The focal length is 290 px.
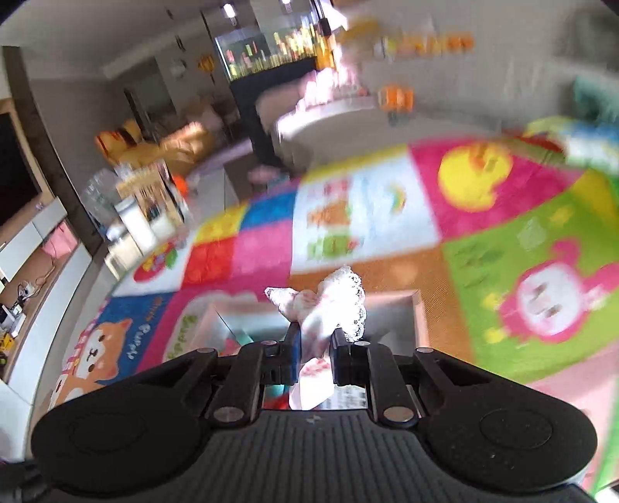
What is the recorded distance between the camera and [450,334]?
24.7cm

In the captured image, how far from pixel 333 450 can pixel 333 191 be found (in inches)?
16.85

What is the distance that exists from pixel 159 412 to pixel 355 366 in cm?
6.5

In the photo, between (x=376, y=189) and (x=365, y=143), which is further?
(x=365, y=143)

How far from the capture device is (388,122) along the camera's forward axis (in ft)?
3.763

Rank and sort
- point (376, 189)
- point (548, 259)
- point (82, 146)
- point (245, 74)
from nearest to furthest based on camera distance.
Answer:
point (548, 259), point (376, 189), point (245, 74), point (82, 146)

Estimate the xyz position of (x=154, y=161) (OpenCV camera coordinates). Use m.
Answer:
(-1.229, -0.776, 1.893)

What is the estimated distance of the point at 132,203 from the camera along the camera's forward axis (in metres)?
0.672

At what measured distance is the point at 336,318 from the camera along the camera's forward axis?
0.129 meters

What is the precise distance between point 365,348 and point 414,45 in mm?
1642

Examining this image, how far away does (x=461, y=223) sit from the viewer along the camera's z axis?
0.332 m

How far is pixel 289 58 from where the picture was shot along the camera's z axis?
1922mm

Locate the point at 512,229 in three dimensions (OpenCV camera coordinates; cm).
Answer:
(23.6, -3.8, 28.2)

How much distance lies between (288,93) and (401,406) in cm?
223.7

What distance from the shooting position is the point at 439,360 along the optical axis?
0.262 feet

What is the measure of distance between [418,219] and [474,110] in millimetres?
893

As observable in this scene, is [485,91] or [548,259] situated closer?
[548,259]

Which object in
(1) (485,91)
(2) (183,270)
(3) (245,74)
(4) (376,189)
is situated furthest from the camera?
(3) (245,74)

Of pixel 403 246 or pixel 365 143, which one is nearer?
pixel 403 246

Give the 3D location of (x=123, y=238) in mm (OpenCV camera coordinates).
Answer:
(-559, -69, 712)

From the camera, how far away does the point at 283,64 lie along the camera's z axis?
1.890m

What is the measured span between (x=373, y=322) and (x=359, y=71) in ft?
6.080

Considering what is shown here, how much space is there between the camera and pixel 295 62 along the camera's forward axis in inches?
74.48
